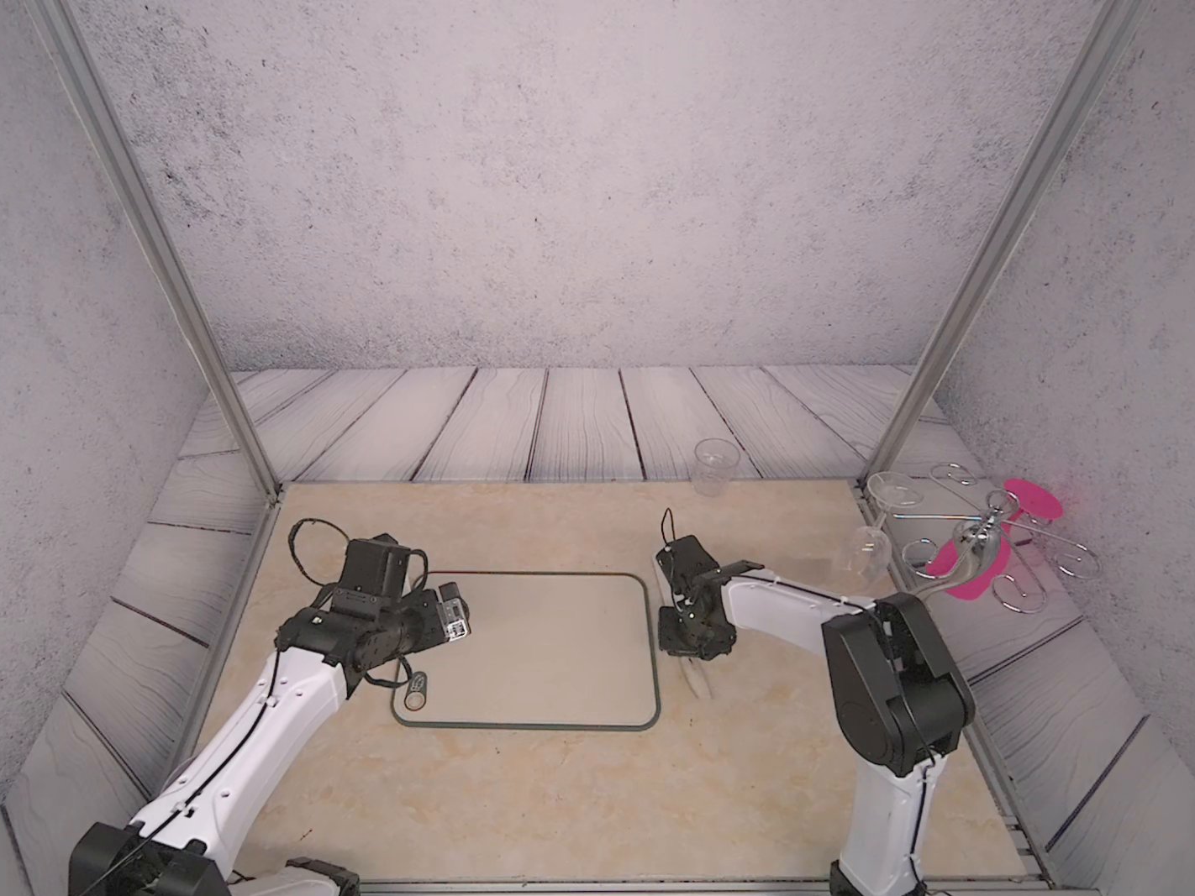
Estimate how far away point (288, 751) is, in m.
0.50
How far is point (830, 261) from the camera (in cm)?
94.4
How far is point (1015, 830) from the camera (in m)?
0.84
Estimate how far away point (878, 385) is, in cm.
110.6
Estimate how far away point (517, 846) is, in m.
0.82
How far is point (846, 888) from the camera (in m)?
0.66
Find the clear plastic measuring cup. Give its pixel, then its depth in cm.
(716, 458), 122.1 cm
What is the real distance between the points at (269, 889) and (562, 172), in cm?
89.7
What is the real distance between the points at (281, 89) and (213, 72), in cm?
7.9
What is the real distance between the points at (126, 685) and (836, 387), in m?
1.19
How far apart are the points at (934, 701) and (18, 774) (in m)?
0.90
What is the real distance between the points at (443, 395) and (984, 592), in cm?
90.0
